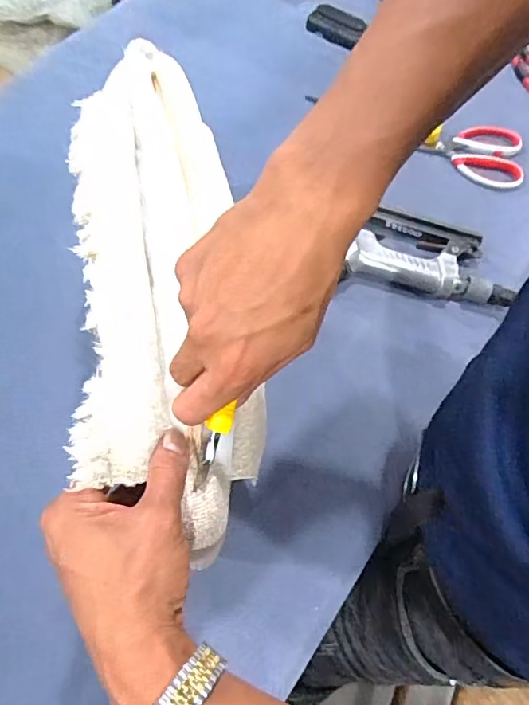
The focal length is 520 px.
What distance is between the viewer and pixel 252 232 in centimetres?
25.6

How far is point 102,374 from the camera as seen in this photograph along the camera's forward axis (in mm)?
325

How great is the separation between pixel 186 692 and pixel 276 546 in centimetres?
27.4

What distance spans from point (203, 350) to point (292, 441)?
0.276 metres

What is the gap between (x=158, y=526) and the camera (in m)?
0.252

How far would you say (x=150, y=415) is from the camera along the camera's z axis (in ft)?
0.998

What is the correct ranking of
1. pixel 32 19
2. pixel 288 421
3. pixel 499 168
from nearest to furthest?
pixel 288 421
pixel 499 168
pixel 32 19

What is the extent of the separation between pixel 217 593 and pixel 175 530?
225 mm

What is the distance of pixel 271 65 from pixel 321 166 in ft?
2.233

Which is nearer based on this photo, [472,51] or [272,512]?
[472,51]

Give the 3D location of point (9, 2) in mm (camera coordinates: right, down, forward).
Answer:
(-922, -1254, 1930)

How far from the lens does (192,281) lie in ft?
0.898

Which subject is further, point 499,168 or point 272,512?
point 499,168

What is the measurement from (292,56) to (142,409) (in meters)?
0.731

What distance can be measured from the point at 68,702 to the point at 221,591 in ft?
0.491

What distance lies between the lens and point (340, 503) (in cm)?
51.3

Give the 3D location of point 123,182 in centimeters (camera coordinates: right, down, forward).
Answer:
(-10.9, -12.9, 40.5)

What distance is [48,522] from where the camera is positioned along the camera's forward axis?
0.845 ft

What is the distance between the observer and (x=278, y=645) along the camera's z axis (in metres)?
0.434

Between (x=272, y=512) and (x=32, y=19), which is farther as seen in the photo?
(x=32, y=19)

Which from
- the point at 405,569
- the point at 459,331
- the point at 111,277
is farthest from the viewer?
the point at 459,331

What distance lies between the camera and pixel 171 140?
1.535ft

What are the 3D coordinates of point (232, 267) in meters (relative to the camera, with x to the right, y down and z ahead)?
(-0.016, -0.042, 0.262)
